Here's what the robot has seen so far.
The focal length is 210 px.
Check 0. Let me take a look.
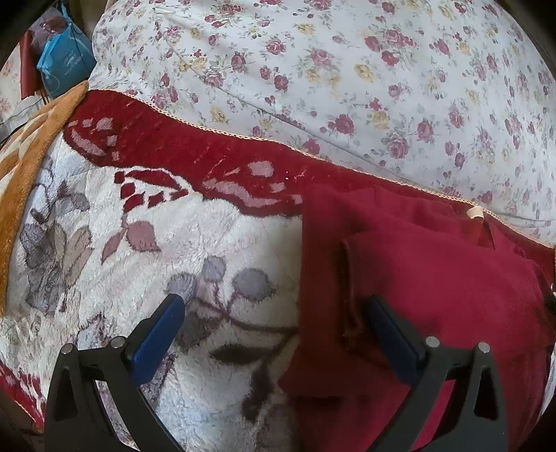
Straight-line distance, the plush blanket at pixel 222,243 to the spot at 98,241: 15.0 centimetres.
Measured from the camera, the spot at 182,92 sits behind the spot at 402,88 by 6.8 centimetres.
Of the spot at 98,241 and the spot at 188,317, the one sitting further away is the spot at 98,241.
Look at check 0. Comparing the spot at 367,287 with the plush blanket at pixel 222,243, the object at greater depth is the plush blanket at pixel 222,243.
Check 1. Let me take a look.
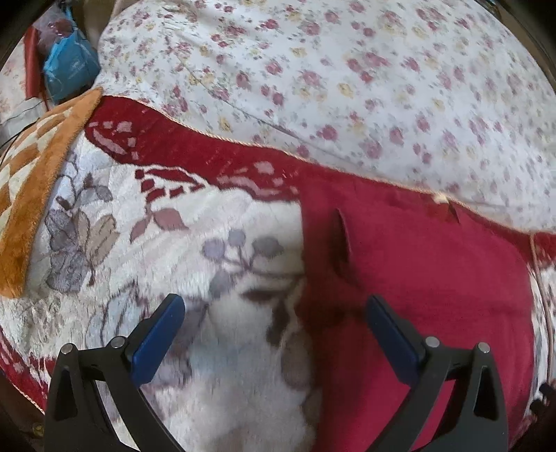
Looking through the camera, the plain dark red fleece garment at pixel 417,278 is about 14.8 centimetres away.
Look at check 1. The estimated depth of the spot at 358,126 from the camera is 28.5 centimetres.
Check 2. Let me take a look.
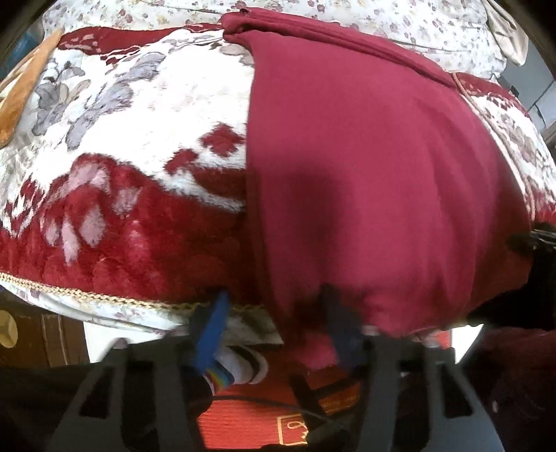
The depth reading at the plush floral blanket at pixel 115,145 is 10.7 centimetres.
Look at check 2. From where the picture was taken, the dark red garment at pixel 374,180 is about 12.4 centimetres away.
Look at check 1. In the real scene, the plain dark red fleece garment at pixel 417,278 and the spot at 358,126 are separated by 24.6 centimetres, point to point.
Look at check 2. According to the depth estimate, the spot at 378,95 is 14.6 centimetres from the camera.
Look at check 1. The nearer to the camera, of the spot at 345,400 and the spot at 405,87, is the spot at 345,400.
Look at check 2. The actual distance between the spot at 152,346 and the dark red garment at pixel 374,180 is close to 14.8 centimetres.
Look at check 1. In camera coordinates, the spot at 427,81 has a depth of 22.3 centimetres.
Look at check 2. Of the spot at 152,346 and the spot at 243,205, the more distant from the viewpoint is the spot at 243,205.
